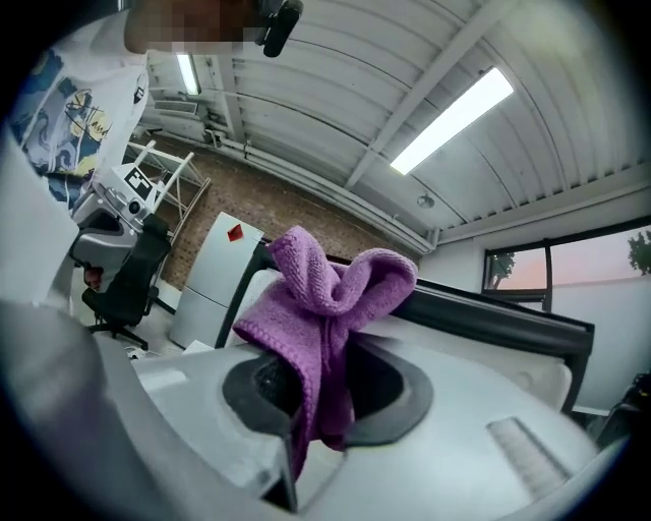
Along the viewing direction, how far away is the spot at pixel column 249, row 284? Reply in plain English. Roughly 0.17m from the viewpoint.
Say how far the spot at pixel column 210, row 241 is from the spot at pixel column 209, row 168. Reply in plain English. 1.42m or so.
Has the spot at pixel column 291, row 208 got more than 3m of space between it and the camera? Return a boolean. False
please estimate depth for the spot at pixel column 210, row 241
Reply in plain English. About 1.16m.
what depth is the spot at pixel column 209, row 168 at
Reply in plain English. That's 1.68m.
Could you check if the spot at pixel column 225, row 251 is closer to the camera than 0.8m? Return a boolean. False
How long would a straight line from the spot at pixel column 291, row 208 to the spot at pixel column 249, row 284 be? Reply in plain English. roughly 1.96m
